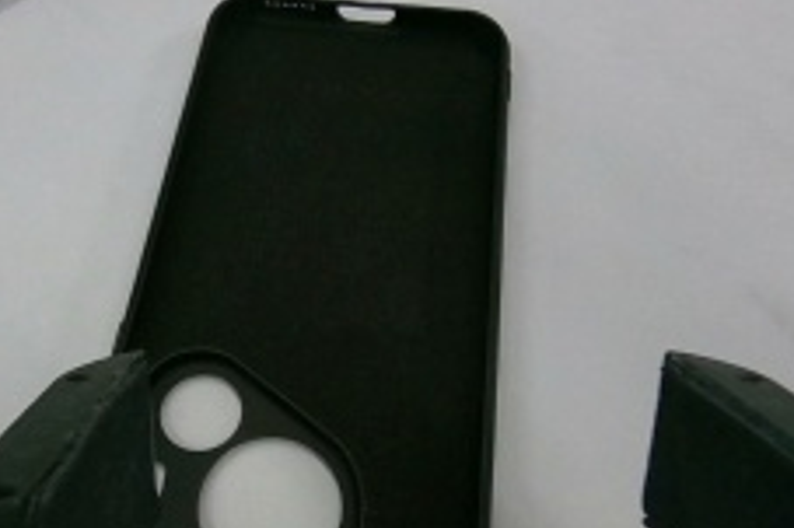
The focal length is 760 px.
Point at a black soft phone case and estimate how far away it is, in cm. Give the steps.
Position in the image: (316, 288)
Edge pixels: (120, 340), (494, 357)
Span in pixels = √((494 - 120)² + (357 - 340)²) = 374 px
Physical span ≈ 8.3 cm
Distance = focal length · physical span / span in pixels = 760 · 8.3 / 374 = 16.9 cm
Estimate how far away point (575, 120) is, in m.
0.197
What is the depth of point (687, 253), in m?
0.181
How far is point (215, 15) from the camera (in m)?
0.204
